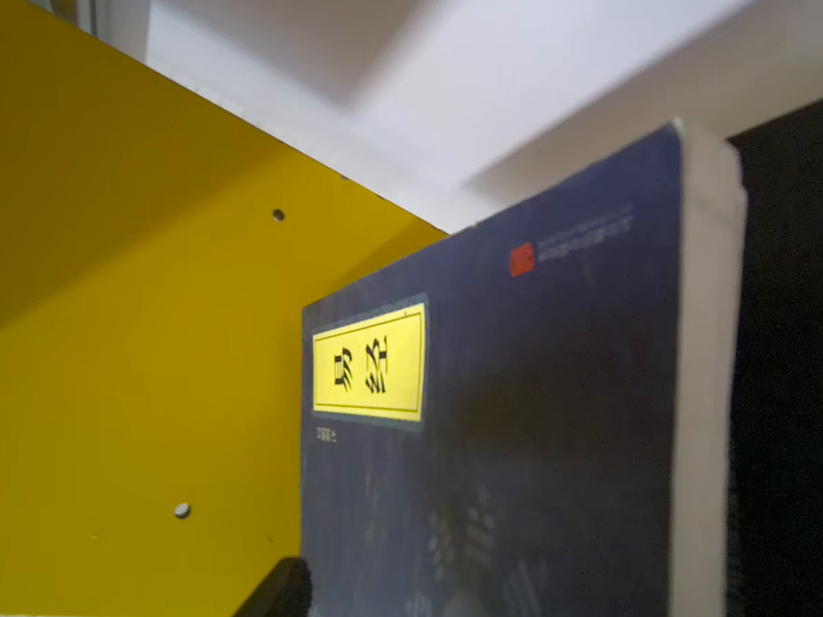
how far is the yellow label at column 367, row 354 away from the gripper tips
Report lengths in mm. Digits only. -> 65
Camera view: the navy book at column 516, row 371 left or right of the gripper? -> right
